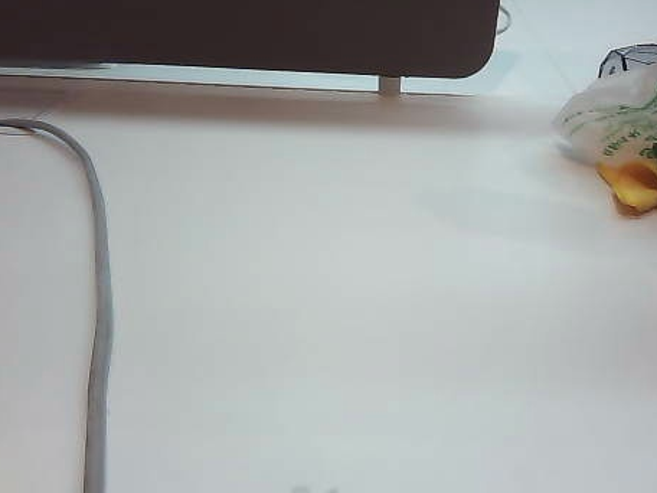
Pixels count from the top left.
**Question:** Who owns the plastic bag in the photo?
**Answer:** The photo can't tell us who owns the bag.

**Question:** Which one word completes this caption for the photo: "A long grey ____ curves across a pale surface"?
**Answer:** Cable

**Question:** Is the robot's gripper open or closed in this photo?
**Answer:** Can't tell from this view

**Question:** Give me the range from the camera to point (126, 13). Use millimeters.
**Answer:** 651 millimetres.

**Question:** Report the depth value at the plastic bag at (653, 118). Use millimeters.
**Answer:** 450 millimetres.

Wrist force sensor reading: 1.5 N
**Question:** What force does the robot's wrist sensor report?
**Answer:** 1.5 N

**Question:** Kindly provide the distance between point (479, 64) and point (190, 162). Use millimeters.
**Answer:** 295 millimetres.

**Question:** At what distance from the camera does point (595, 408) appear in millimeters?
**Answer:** 299 millimetres.

